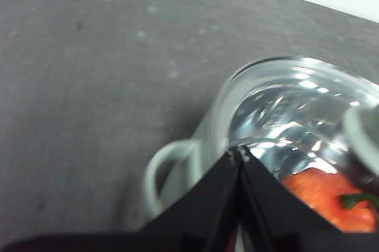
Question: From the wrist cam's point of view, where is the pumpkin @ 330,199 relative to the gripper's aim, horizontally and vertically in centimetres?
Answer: 7.0 cm to the right, then 11.6 cm down

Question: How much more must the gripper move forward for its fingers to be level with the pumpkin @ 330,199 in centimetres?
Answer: 12.9 cm

